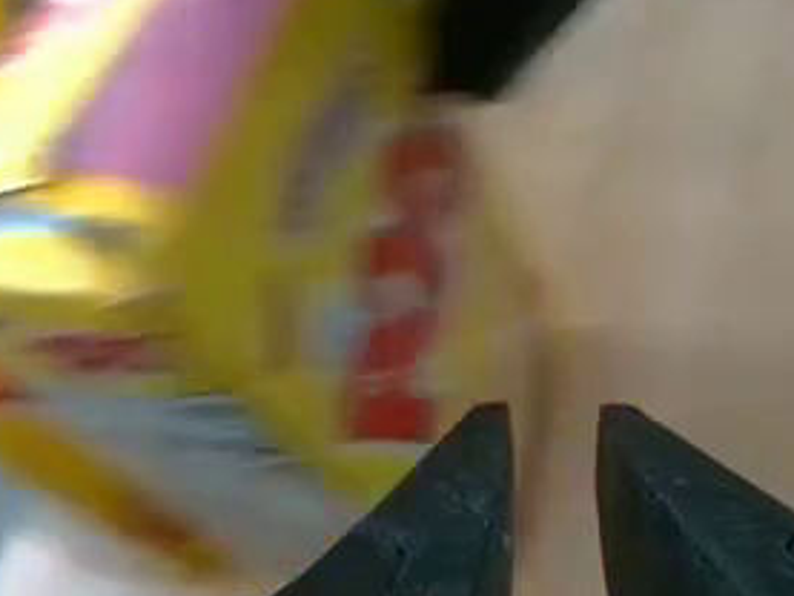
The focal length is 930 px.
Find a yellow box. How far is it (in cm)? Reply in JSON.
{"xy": [190, 239], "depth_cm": 9.5}
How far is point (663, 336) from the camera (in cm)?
20.7
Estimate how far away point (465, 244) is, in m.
0.161
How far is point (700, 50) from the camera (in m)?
0.255
